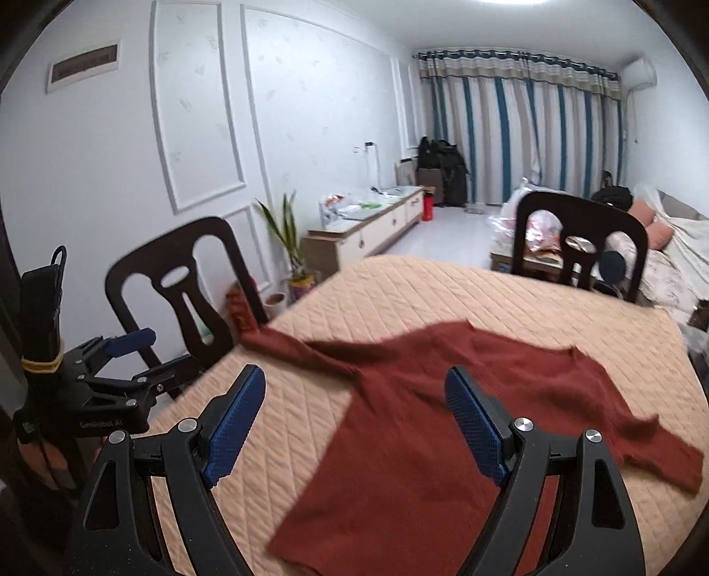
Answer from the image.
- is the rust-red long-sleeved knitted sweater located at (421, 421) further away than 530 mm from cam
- Nope
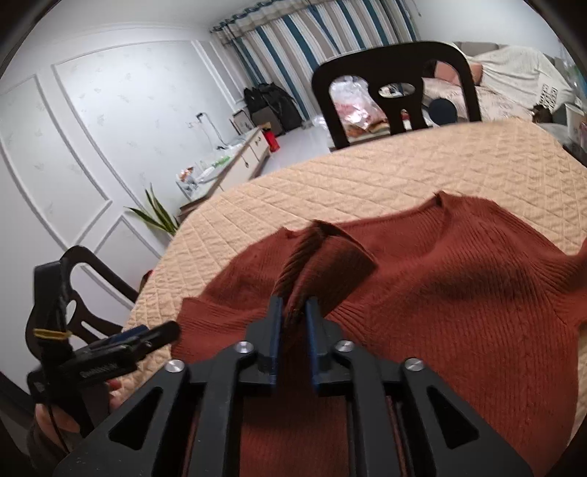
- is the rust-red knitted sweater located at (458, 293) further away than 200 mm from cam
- Nope
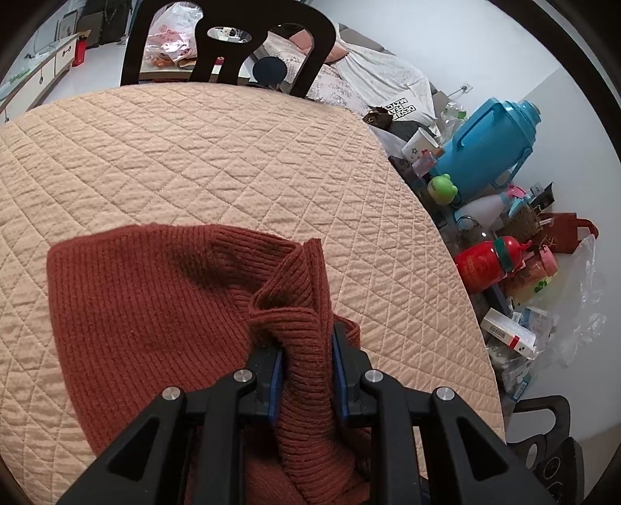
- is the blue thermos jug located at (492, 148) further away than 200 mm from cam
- Yep
